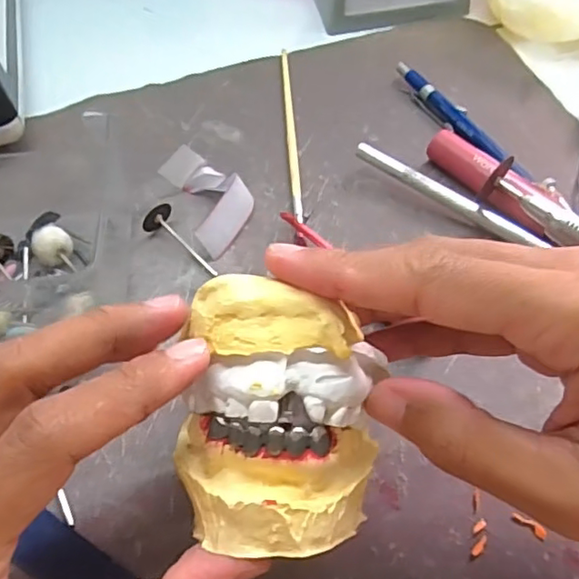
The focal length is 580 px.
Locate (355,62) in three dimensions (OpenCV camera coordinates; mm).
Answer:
(41, -141, 378)

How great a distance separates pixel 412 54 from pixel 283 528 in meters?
0.32

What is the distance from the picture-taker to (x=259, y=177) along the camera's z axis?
1.068 feet

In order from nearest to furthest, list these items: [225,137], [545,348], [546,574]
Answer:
[545,348] < [546,574] < [225,137]

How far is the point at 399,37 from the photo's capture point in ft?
1.27

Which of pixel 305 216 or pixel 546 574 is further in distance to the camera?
pixel 305 216

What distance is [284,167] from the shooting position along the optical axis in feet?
1.08

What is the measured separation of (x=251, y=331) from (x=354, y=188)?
0.18 meters

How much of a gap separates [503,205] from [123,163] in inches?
7.97

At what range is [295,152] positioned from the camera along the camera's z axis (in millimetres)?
333

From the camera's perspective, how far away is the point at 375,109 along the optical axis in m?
0.36

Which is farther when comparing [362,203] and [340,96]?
[340,96]

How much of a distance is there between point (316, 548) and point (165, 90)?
301 millimetres

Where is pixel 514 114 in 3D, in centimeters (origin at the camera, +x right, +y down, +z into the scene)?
(13.2, -10.2, 35.5)

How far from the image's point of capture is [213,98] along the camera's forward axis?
36.5 cm

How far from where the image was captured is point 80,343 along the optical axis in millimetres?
151

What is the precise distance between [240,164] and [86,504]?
0.20 m

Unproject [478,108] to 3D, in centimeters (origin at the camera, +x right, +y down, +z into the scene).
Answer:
(11.3, -10.7, 36.0)

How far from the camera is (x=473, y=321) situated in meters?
0.14

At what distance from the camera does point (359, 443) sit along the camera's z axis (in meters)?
0.18

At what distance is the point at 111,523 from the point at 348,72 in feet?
0.96

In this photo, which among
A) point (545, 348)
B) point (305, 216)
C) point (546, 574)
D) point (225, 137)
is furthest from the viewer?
point (225, 137)
